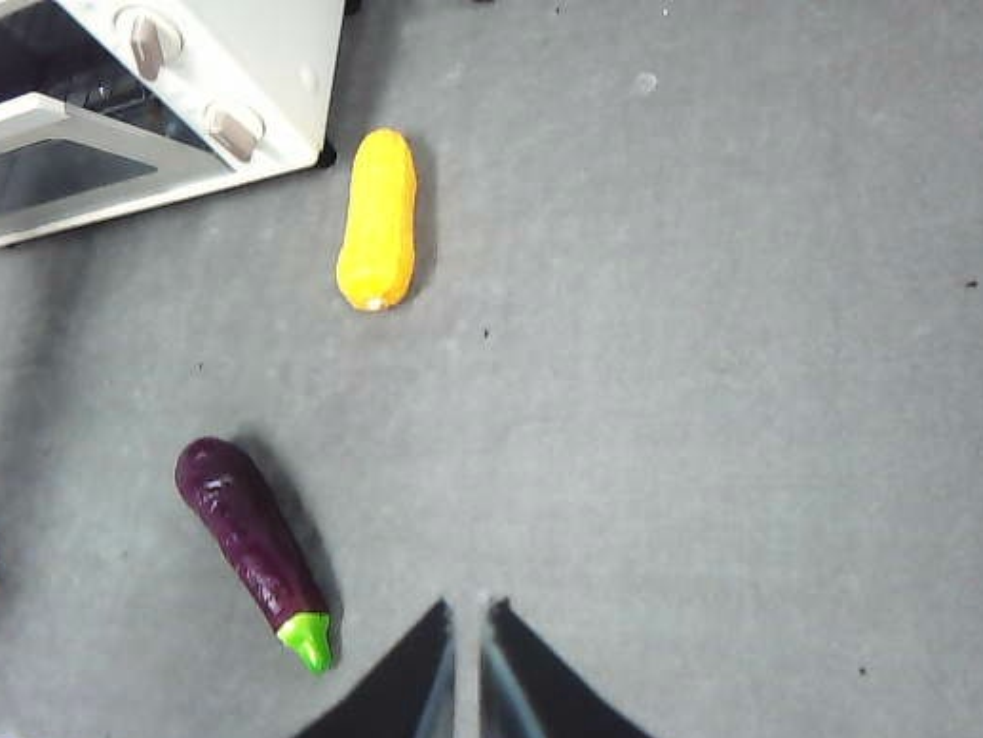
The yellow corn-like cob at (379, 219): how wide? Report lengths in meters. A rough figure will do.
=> 0.04 meters
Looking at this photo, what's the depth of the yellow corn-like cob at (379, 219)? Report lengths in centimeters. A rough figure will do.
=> 52 centimeters
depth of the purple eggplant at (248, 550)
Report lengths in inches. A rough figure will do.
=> 19 inches
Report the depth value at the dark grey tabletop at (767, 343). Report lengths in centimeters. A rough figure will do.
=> 44 centimeters
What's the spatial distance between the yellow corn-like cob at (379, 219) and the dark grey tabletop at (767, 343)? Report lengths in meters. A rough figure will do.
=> 0.24 meters
